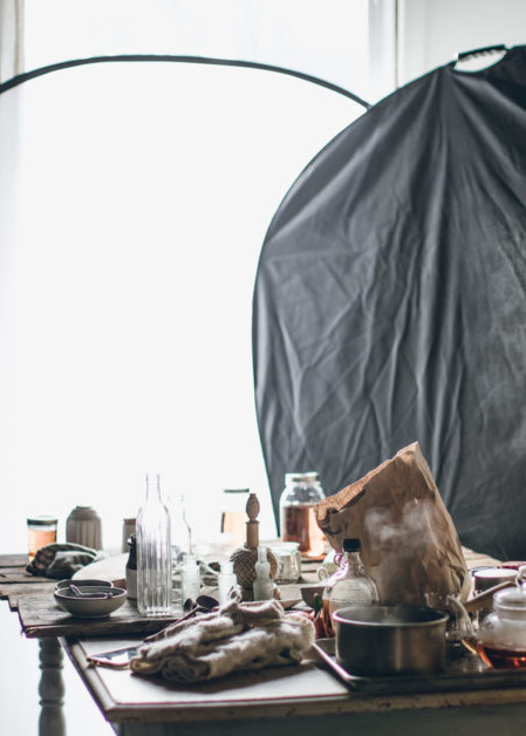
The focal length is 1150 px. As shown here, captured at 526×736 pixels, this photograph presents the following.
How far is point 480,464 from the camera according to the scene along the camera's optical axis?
8.82 ft

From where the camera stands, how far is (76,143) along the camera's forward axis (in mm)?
2806

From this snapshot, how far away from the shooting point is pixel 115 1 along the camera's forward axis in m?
2.94

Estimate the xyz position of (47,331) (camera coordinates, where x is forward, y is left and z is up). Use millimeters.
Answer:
(2774, 518, 88)

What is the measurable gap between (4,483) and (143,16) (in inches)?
47.8

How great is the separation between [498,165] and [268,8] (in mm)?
753

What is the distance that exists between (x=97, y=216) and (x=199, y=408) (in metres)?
0.53

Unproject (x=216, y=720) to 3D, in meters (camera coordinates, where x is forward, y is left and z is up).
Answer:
(1.48, 0.06, -0.46)

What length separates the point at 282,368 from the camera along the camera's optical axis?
113 inches

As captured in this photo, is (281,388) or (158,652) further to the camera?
(281,388)

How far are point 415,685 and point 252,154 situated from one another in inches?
66.3

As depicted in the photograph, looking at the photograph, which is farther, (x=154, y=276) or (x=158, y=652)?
(x=154, y=276)

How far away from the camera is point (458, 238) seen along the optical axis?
9.10ft

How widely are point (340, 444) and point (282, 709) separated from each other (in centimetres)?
137

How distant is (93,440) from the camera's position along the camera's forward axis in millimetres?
2787

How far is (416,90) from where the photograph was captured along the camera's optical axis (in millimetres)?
2827

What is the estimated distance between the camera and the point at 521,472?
263 centimetres

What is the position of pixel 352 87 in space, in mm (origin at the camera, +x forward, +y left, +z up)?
(3048, -233, 730)

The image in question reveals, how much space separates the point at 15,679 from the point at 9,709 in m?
0.07

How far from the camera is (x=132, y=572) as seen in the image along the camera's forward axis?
2.02 metres

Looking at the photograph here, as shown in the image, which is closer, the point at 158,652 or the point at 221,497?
the point at 158,652
